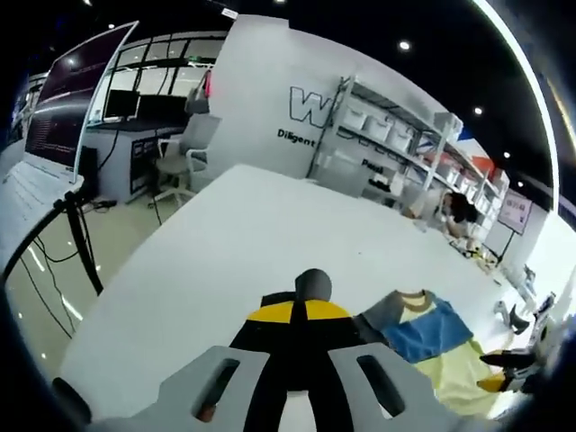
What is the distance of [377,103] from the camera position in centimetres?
210.3

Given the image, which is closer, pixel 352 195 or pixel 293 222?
pixel 293 222

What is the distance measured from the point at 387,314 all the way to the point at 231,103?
2.673 m

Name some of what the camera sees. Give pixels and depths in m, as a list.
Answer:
- grey sleeve cuff (310, 286): 0.119 m

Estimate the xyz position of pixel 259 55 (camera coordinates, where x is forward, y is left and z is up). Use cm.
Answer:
(185.9, 44.4, 214.5)

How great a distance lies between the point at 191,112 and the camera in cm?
178.4

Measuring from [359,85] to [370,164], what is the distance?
4.061 ft

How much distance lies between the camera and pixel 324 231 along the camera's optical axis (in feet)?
1.807

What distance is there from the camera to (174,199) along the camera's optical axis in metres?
1.868

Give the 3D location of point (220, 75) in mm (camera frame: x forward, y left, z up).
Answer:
(1900, 969, 1871)

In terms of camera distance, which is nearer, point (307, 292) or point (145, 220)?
point (307, 292)

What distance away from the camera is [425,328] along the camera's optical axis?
0.271 meters

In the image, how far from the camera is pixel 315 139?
2489 mm

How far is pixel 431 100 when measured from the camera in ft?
7.206

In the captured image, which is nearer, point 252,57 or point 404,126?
point 252,57

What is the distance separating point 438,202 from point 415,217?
27.1cm

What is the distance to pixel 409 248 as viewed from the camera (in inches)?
25.40

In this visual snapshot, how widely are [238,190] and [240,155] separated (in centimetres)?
206.1
